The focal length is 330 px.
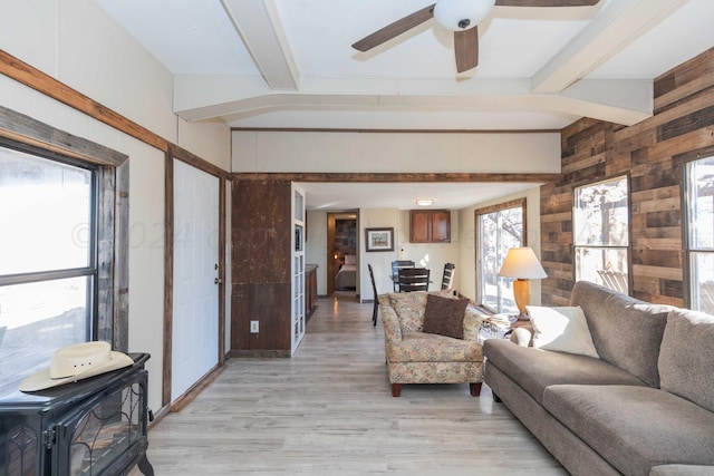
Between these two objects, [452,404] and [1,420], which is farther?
[452,404]

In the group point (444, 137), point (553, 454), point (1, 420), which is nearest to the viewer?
point (1, 420)

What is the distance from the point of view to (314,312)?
6344 mm

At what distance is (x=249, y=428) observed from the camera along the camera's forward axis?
2.46m

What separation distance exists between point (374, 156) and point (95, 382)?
10.9 ft

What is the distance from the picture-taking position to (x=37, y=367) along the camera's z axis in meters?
1.69

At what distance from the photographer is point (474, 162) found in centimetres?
407

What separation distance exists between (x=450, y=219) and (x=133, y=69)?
6516 millimetres

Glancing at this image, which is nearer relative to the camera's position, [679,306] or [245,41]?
[245,41]

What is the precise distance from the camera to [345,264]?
10547 millimetres

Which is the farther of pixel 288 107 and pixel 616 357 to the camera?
pixel 288 107

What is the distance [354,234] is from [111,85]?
29.7 feet

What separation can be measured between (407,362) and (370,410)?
500mm

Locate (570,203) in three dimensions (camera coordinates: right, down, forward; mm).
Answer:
(2474, -400, 3865)

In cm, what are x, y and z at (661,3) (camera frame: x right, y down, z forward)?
(159, -123, 175)

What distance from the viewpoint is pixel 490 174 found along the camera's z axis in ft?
13.4

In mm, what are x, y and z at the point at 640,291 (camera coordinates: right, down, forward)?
(2484, 468, 2920)

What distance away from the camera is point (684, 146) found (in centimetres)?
254

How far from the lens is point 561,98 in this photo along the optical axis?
111 inches

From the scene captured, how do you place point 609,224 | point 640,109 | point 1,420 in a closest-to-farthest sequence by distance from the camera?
point 1,420, point 640,109, point 609,224

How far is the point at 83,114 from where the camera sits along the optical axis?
6.10ft

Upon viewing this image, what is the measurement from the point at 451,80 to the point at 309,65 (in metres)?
1.17

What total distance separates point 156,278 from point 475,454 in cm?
259
